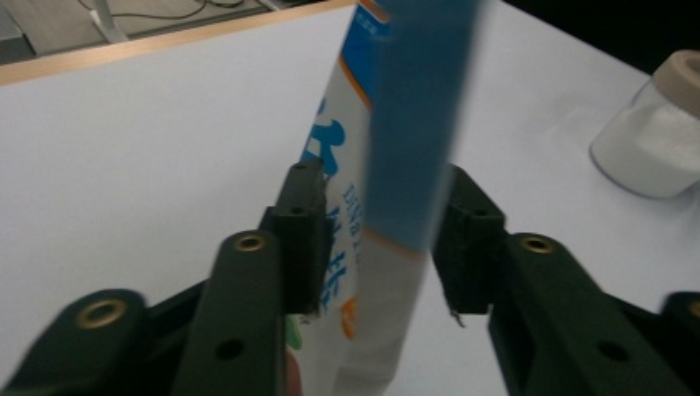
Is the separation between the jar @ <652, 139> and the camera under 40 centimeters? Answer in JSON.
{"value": true}
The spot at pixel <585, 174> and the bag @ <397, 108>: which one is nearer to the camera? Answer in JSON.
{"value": "bag @ <397, 108>"}
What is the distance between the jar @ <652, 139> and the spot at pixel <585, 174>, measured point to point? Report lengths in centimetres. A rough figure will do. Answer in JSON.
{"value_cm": 5}
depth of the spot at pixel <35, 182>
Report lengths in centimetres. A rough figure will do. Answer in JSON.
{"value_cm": 22}
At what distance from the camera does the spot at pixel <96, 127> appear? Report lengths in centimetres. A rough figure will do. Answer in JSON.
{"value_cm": 26}
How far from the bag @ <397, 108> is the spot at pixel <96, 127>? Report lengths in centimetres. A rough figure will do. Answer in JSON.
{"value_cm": 27}
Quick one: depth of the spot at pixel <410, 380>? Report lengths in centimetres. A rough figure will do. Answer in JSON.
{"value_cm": 18}
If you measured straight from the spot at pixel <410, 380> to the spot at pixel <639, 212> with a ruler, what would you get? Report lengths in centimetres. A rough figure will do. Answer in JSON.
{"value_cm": 25}
